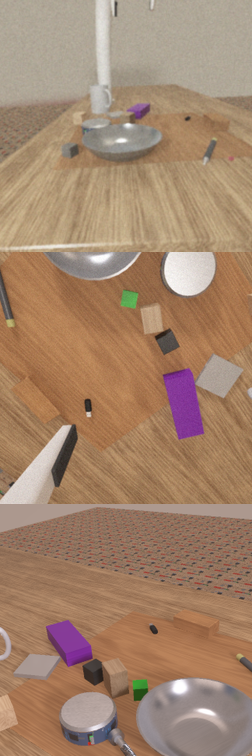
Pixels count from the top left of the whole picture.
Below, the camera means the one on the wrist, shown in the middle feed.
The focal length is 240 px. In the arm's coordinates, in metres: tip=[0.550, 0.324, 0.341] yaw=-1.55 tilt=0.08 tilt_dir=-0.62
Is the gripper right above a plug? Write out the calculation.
Plug: pixel (88, 407)
Spot straight below the gripper: (145, 331)
Gap right in the image ≈ -0.114 m
Gap up in the image ≈ -0.143 m
Image right, in the arm's axes = (cos(yaw), sin(yaw)) = (cos(-1.55), sin(-1.55)) = (0.021, -1.000)
Image up, in the arm's axes = (-sin(yaw), cos(yaw)) = (1.000, 0.021)
Move = gap right · image right + gap up · image up = -0.114 · (0.021, -1.000) + (-0.143) · (1.000, 0.021) = (-0.145, 0.111) m
Target = tip + move = (0.550, 0.324) + (-0.145, 0.111) = (0.405, 0.435) m
Length of the move = √((-0.145)² + 0.111²) = 0.183 m
Lined up (within 0.02 m)? 0.183 ≥ 0.02, so no
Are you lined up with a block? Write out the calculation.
Block: pixel (151, 318)
Spot straight below the gripper: (145, 331)
Gap right in the image ≈ 0.009 m
Gap up in the image ≈ 0.031 m
Image right, in the arm's axes = (cos(yaw), sin(yaw)) = (cos(-1.55), sin(-1.55)) = (0.021, -1.000)
Image up, in the arm's axes = (-sin(yaw), cos(yaw)) = (1.000, 0.021)
Move = gap right · image right + gap up · image up = 0.009 · (0.021, -1.000) + 0.031 · (1.000, 0.021) = (0.031, -0.008) m
Target = tip + move = (0.550, 0.324) + (0.031, -0.008) = (0.581, 0.316) m
Length of the move = √(0.031² + (-0.008)²) = 0.032 m
Lined up (within 0.02 m)? 0.032 ≥ 0.02, so no
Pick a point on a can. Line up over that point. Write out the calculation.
Can: pixel (189, 267)
Spot straight below the gripper: (145, 331)
Gap right in the image ≈ 0.066 m
Gap up in the image ≈ 0.102 m
Image right, in the arm's axes = (cos(yaw), sin(yaw)) = (cos(-1.55), sin(-1.55)) = (0.021, -1.000)
Image up, in the arm's axes = (-sin(yaw), cos(yaw)) = (1.000, 0.021)
Move = gap right · image right + gap up · image up = 0.066 · (0.021, -1.000) + 0.102 · (1.000, 0.021) = (0.103, -0.064) m
Target = tip + move = (0.550, 0.324) + (0.103, -0.064) = (0.653, 0.260) m
Length of the move = √(0.103² + (-0.064)²) = 0.121 m
Lined up already (within 0.02 m)? 0.121 ≥ 0.02, so no
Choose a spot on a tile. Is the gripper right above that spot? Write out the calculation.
Tile: pixel (218, 375)
Spot straight below the gripper: (145, 331)
Gap right in the image ≈ 0.137 m
Gap up in the image ≈ -0.085 m
Image right, in the arm's axes = (cos(yaw), sin(yaw)) = (cos(-1.55), sin(-1.55)) = (0.021, -1.000)
Image up, in the arm's axes = (-sin(yaw), cos(yaw)) = (1.000, 0.021)
Move = gap right · image right + gap up · image up = 0.137 · (0.021, -1.000) + (-0.085) · (1.000, 0.021) = (-0.082, -0.139) m
Target = tip + move = (0.550, 0.324) + (-0.082, -0.139) = (0.468, 0.185) m
Length of the move = √((-0.082)² + (-0.139)²) = 0.161 m
Lined up (within 0.02 m)? 0.161 ≥ 0.02, so no
